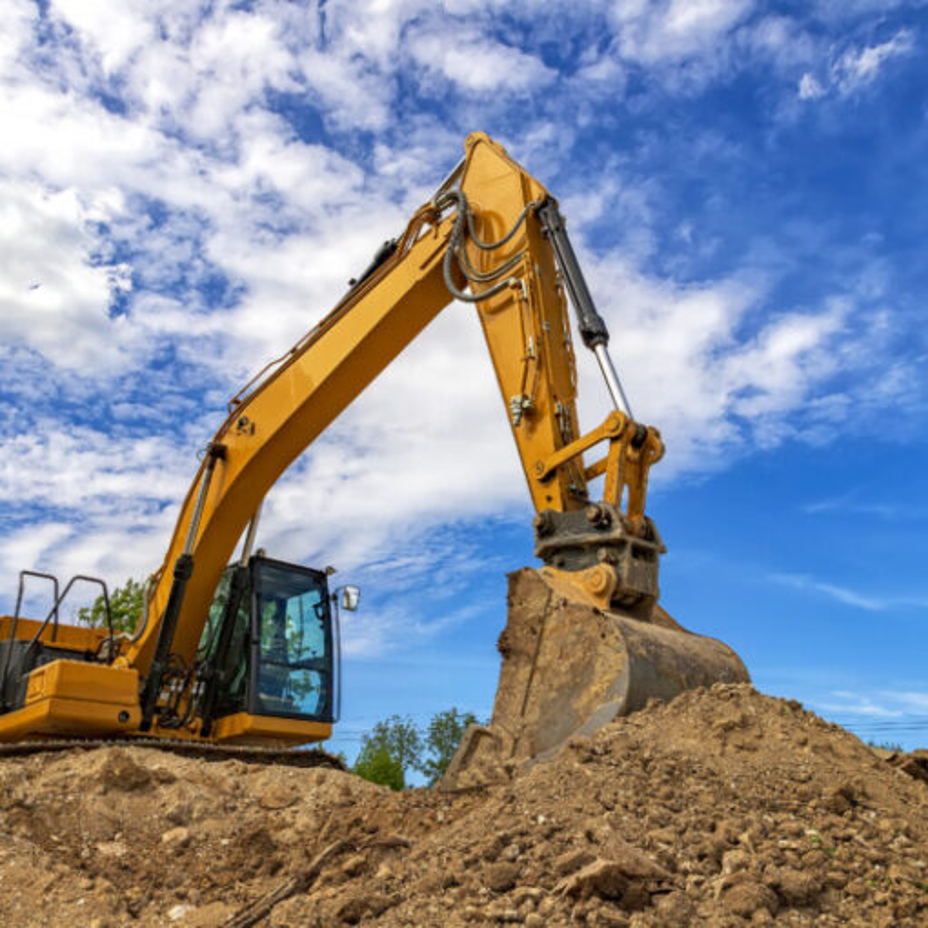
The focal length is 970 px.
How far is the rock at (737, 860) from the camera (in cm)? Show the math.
Edges: (721, 861), (750, 861)
Actual size ≈ 10.3 cm
Size in pixels = 750 - 721 = 29 px
Distance from the camera = focal length * actual size / size in pixels = 970 * 10.3 / 29 = 344.5 cm
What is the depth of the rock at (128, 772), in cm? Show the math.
Edges: (98, 777), (152, 777)
Actual size ≈ 33.1 cm
Size in pixels = 152 - 98 = 54 px
Distance from the camera = focal length * actual size / size in pixels = 970 * 33.1 / 54 = 594.6 cm
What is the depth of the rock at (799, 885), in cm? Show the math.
Edges: (776, 889), (821, 889)
Actual size ≈ 15.6 cm
Size in pixels = 821 - 776 = 45 px
Distance from the camera = focal length * actual size / size in pixels = 970 * 15.6 / 45 = 336.3 cm
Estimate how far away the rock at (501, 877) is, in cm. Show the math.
Edges: (483, 875), (519, 875)
Actual size ≈ 12.8 cm
Size in pixels = 519 - 483 = 36 px
Distance from the camera = focal length * actual size / size in pixels = 970 * 12.8 / 36 = 344.9 cm
